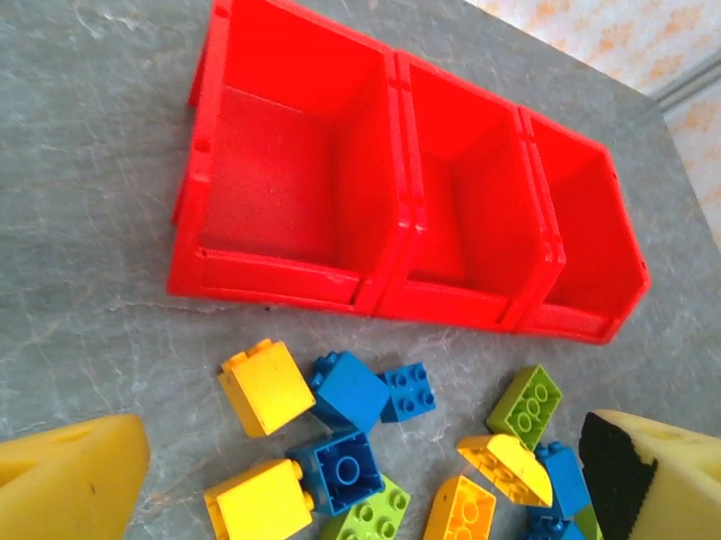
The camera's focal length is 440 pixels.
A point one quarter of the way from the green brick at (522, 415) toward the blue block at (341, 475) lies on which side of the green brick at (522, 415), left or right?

Left

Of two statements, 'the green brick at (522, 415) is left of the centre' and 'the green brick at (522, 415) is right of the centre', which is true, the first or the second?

The second

